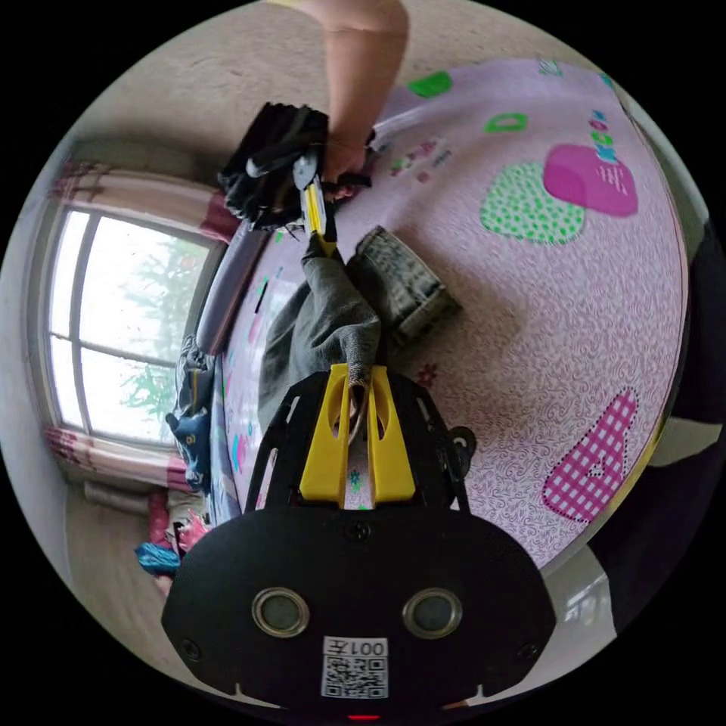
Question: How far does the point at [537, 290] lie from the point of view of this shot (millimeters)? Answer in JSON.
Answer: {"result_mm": 155}

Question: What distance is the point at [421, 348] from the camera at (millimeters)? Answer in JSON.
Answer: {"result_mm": 242}

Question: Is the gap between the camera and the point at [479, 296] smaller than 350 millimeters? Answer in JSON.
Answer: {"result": true}

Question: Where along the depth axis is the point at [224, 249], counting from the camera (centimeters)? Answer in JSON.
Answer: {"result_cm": 156.5}

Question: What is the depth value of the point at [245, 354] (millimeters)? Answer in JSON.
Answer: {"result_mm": 867}

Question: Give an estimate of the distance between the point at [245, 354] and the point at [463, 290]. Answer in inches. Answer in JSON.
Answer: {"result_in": 36.6}

